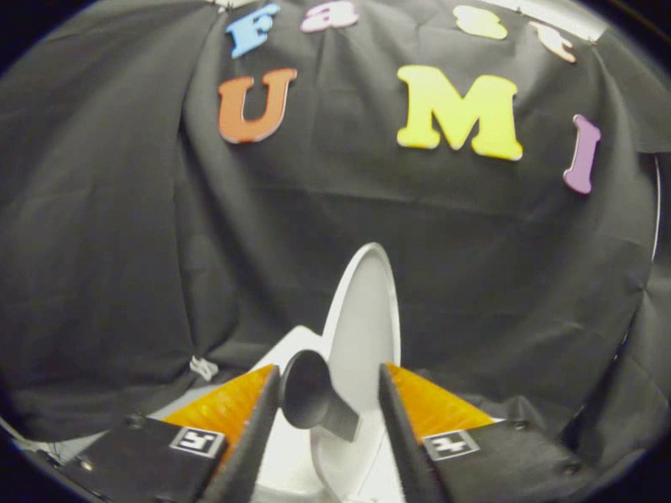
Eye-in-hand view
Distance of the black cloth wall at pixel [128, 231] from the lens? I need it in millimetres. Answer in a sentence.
The depth of the black cloth wall at pixel [128, 231] is 855 mm.

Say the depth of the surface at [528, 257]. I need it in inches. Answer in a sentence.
The distance from the camera to the surface at [528, 257] is 26 in.

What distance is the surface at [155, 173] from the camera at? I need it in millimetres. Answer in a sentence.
Relative to the camera, the surface at [155, 173] sits at a depth of 871 mm.

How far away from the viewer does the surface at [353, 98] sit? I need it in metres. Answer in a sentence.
The surface at [353, 98] sits 0.70 m from the camera.

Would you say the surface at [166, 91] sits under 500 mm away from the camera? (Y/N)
N

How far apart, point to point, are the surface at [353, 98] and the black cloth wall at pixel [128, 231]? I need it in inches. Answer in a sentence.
distance from the surface at [353, 98] to the black cloth wall at pixel [128, 231] is roughly 39 in

